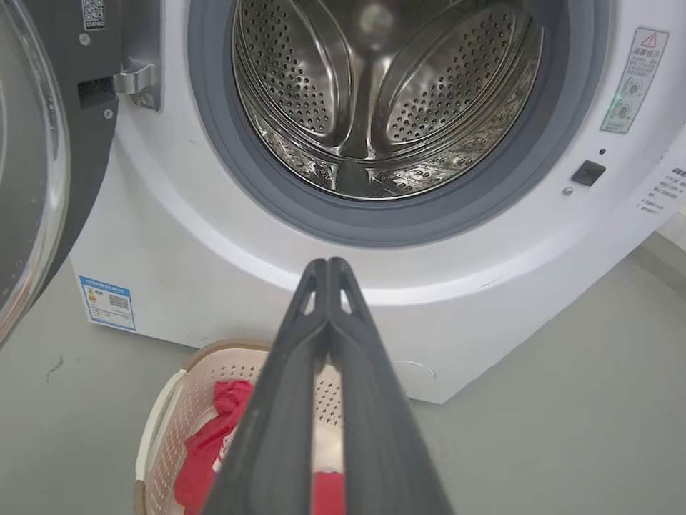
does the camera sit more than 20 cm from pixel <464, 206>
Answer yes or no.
Yes.
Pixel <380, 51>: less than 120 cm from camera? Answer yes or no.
Yes.
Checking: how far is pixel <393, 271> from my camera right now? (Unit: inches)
17.3 in.
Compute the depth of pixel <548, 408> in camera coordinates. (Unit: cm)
74.1 cm.
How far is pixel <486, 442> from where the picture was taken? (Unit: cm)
64.6 cm.
